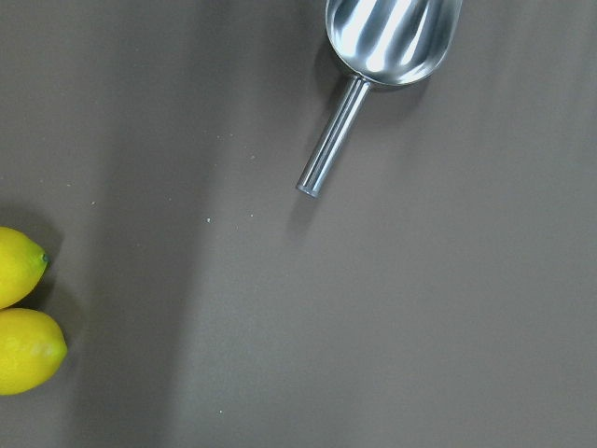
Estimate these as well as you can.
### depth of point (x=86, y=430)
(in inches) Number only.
15.4

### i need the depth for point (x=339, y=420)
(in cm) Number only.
39.9

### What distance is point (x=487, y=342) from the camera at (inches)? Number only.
15.5

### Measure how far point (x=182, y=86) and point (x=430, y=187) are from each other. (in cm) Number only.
22.7

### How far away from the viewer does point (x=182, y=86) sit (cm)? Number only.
35.7

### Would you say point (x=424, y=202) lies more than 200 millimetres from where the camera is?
yes

